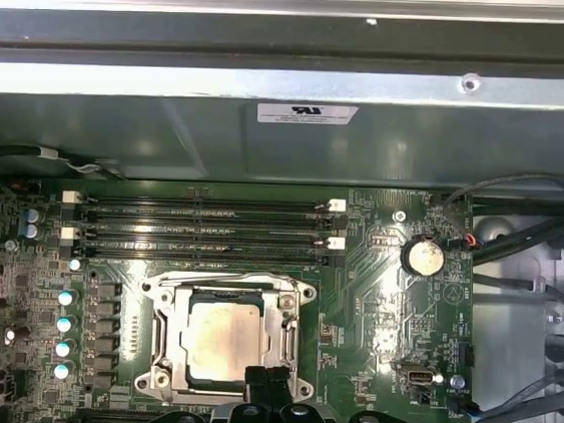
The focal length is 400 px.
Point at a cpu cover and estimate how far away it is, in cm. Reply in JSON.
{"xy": [222, 285], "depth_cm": 22.9}
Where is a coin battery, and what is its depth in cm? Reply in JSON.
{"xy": [422, 255], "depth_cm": 22.6}
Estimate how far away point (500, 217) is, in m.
0.247
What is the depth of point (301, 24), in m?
0.086
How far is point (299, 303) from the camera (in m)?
0.226
